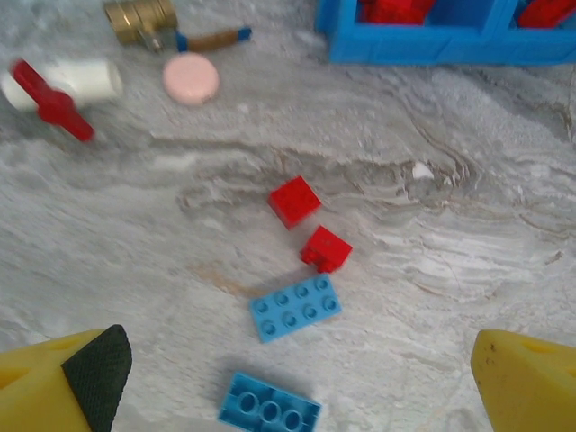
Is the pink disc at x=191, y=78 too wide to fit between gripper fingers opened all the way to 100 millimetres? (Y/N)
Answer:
N
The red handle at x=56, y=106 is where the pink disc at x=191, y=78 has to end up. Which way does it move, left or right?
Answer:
left
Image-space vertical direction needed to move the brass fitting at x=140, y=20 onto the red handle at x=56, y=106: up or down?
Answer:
down
